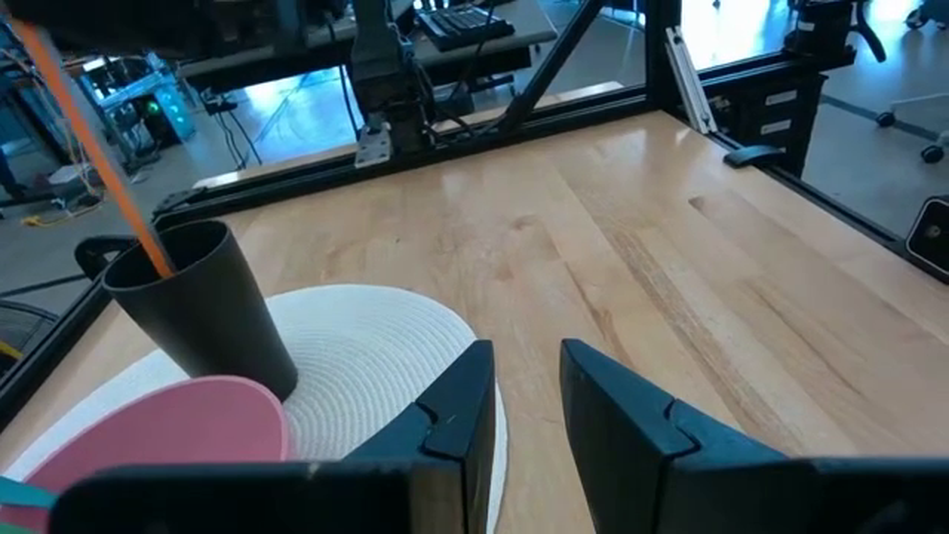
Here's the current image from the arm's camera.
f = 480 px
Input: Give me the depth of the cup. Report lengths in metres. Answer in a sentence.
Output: The cup sits about 0.294 metres away.
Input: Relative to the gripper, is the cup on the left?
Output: Yes.
